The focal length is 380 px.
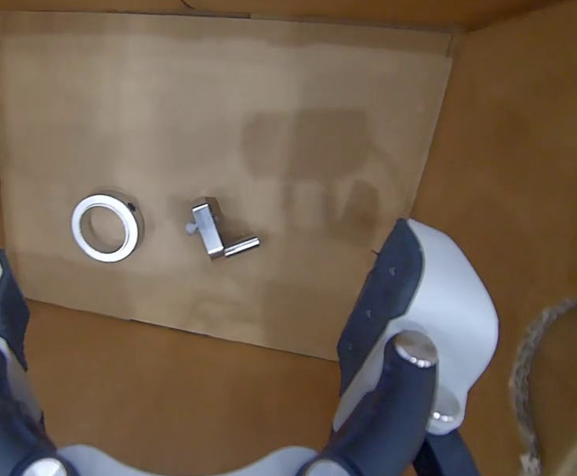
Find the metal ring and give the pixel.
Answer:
(105, 228)

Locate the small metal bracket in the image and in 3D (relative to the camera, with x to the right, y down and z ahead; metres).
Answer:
[208,231], at (-0.051, -0.004, 0.228)

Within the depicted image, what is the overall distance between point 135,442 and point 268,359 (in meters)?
0.110

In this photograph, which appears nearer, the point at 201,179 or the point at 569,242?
the point at 569,242

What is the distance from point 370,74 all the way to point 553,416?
0.179 meters

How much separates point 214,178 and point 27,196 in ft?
0.476

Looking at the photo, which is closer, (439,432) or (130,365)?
(439,432)

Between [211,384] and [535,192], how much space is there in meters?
0.201

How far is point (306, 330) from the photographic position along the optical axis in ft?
0.918

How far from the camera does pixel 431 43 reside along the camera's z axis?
21.7 centimetres

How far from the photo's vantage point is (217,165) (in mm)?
237

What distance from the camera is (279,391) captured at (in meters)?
0.251

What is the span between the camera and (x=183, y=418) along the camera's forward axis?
0.696 ft

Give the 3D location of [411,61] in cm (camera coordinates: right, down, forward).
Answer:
(6.7, -9.8, 22.0)

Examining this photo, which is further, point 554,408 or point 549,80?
point 549,80

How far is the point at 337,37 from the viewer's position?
0.702 ft

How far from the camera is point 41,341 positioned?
0.237 metres

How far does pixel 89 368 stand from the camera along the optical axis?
227mm

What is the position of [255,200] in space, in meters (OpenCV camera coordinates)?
(-0.024, -0.025, 0.246)
